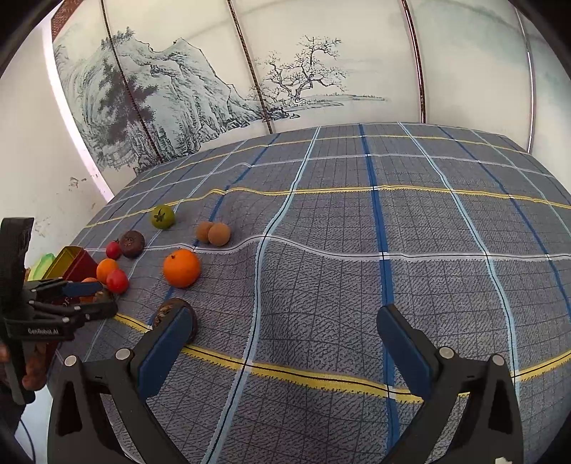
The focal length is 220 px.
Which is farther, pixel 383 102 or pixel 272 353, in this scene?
pixel 383 102

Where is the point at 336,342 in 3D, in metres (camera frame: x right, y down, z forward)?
(0.034, 0.064, 0.127)

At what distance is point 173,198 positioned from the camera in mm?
384

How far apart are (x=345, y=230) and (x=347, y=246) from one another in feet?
0.070

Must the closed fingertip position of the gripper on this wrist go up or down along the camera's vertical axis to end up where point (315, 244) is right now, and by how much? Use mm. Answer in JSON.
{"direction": "up", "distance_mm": 35}

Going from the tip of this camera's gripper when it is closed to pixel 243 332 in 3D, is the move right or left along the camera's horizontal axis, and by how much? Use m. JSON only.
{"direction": "left", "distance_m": 0.031}

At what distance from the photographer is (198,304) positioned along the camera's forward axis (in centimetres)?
18.0

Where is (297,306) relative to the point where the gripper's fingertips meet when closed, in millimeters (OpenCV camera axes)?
(9, 8, 19)

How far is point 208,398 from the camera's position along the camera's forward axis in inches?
4.55

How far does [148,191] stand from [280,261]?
50.1 centimetres

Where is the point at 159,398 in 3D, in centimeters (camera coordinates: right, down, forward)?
(-9.3, 11.7, 11.4)

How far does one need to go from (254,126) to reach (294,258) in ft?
2.070

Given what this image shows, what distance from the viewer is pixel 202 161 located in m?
0.524

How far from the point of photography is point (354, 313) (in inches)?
5.52

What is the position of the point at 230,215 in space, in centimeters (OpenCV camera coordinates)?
(-6.5, -3.3, 26.0)

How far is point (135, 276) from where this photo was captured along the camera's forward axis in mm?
235

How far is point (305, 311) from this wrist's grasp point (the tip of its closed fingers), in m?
0.024

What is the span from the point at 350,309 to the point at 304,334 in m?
0.037

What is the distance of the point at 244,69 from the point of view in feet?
1.699

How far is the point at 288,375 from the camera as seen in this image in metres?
0.119

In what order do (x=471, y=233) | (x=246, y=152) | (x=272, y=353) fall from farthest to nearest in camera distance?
(x=246, y=152) > (x=471, y=233) > (x=272, y=353)

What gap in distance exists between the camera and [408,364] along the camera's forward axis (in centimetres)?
6.5

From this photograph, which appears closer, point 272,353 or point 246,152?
point 272,353

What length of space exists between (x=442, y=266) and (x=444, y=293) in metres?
0.026

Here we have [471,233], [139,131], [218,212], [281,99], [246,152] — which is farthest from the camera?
[139,131]

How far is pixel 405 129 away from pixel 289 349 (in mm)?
502

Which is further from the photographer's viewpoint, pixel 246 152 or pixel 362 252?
pixel 246 152
